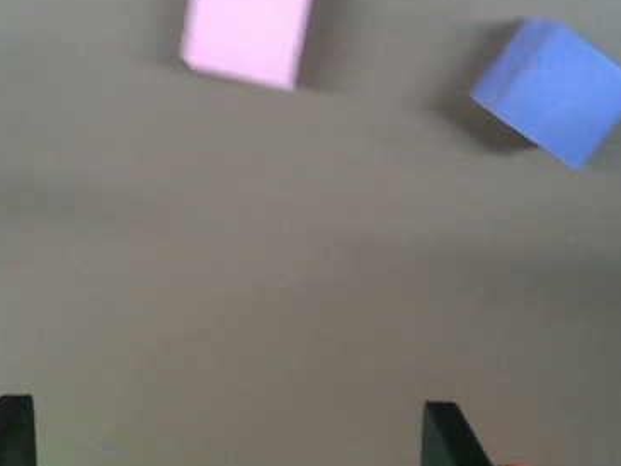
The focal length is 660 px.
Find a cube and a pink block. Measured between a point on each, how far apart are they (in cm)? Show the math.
Cube: at (550, 85), depth ~ 35.5 cm
Pink block: at (249, 9), depth ~ 35.1 cm
Difference in the image plane ~ 16.7 cm
Depth difference = 35.5 - 35.1 = 0.4 cm
Total distance = sqrt(difference in the image plane**2 + depth difference**2) = sqrt(16.7**2 + 0.4**2) = 16.7 cm
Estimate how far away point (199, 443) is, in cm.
50.9
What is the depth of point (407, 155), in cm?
43.4
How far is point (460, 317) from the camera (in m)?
0.47
